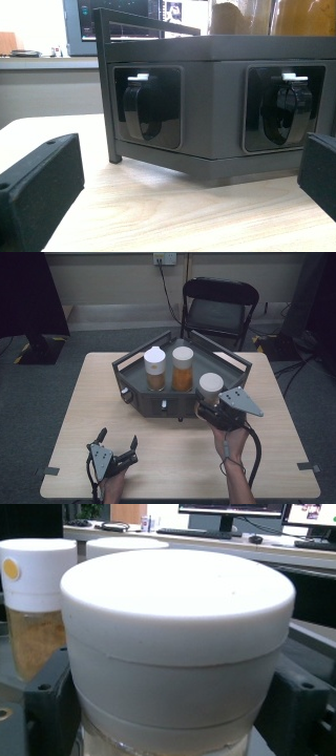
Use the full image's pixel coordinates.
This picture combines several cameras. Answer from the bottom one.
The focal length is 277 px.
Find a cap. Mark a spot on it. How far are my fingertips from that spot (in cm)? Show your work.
Where the fingertips would meet: pixel (159, 659), depth ≈ 11.2 cm
Cap: pixel (180, 618), depth ≈ 5.1 cm
Ahead = object depth − fingertip depth = 5.1 − 11.2 = -6.1 cm
Right of the fingertips ≈ -0.1 cm
Down from the fingertips ≈ -1.1 cm
Distance = √(ahead² + right² + down²) = √((-6.1)² + (-0.1)² + (-1.1)²) = 6.2 cm
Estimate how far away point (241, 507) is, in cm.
163.7
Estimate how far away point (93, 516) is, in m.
3.631
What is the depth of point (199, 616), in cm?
5.1
